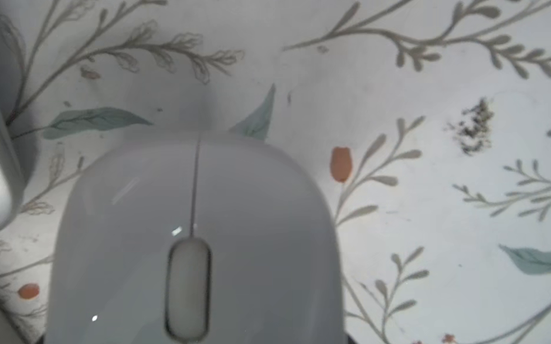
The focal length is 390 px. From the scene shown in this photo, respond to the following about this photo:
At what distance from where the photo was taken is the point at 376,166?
0.14 metres

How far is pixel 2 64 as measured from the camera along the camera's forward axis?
107 millimetres

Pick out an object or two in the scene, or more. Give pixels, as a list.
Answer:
- white mouse (194, 306)

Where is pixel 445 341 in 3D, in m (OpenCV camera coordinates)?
(0.060, 0.057, 0.166)

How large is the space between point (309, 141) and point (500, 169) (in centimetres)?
6.5

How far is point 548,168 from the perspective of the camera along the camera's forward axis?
0.15 meters

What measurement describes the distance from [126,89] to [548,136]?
138mm

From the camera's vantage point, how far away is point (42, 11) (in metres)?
0.10

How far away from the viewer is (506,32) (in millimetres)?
134

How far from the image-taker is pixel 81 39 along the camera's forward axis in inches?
4.31

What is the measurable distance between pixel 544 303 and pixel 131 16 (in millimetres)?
174

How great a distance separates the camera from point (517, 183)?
15.0cm

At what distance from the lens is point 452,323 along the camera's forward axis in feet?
0.54

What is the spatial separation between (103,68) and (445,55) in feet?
0.35

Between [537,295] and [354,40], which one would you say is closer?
[354,40]

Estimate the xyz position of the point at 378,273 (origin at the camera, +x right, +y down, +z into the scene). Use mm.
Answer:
(35, 33, 152)

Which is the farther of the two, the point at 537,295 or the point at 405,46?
the point at 537,295
